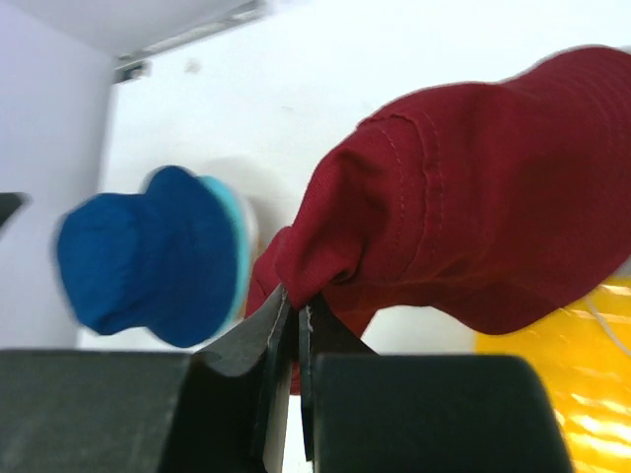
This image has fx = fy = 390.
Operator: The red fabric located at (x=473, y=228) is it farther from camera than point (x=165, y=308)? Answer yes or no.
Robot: no
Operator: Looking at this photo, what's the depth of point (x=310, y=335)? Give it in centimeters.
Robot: The depth is 8.7 cm.
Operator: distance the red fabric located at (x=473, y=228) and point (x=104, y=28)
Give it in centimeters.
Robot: The distance is about 94.7 cm.
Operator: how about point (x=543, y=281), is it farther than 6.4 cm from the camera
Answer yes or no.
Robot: yes
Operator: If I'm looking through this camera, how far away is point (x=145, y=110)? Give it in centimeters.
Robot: About 80.1 cm.
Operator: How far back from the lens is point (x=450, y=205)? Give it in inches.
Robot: I'd say 4.5 in.
